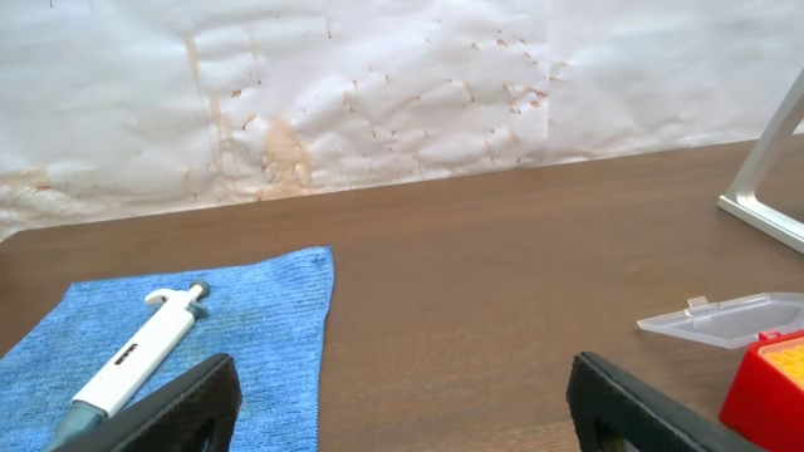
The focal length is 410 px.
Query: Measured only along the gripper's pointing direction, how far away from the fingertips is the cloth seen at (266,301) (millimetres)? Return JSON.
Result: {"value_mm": 243}
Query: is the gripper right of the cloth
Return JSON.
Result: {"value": true}
